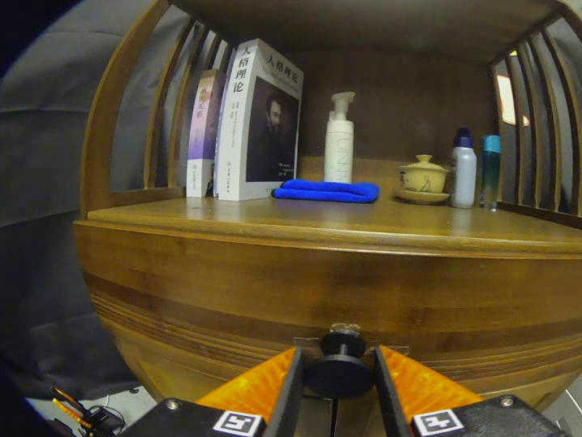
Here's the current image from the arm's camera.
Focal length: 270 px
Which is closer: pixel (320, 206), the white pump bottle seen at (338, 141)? Pixel (320, 206).
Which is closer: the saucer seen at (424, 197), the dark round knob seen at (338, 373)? The dark round knob.
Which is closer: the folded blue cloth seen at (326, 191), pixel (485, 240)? Pixel (485, 240).
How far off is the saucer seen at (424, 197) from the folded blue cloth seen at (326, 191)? 14 centimetres.
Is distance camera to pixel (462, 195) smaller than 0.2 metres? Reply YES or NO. NO.
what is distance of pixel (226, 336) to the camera 16 centimetres.
